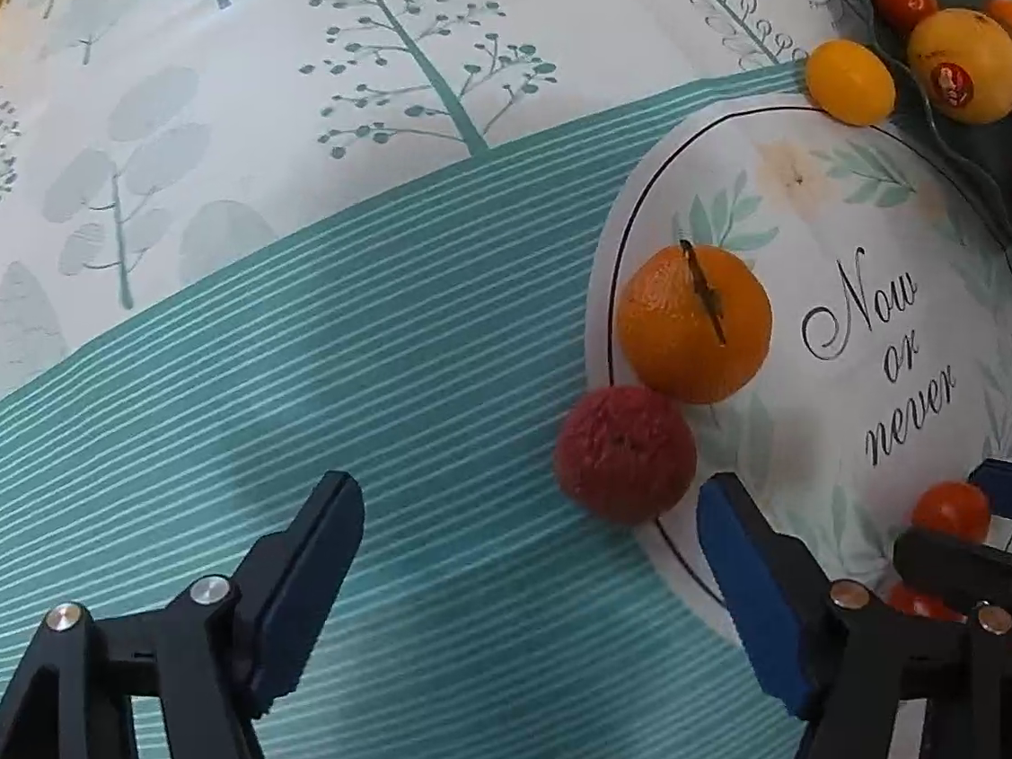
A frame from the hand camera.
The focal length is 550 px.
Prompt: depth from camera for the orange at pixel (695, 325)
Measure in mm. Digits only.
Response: 121

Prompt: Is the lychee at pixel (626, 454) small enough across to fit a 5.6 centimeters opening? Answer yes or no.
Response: Yes.

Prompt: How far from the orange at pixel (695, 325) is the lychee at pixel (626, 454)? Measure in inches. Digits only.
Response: 1.3

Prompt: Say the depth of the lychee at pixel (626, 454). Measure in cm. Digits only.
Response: 11.8

